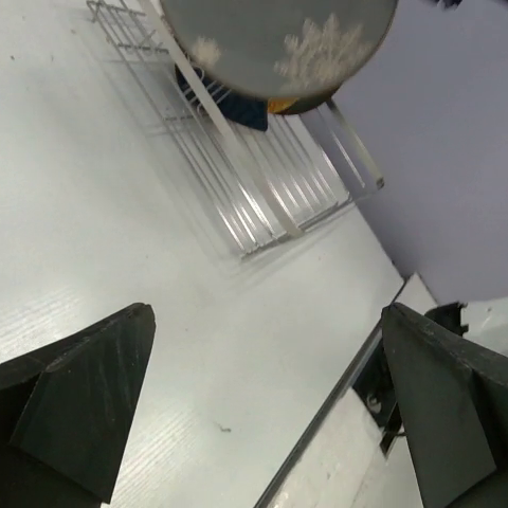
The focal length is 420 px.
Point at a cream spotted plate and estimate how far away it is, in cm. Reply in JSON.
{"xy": [265, 48], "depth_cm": 36.6}
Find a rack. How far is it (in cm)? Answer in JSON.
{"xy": [284, 182], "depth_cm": 67.4}
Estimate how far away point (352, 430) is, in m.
0.531
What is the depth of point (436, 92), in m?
0.744
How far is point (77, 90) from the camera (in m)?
0.454
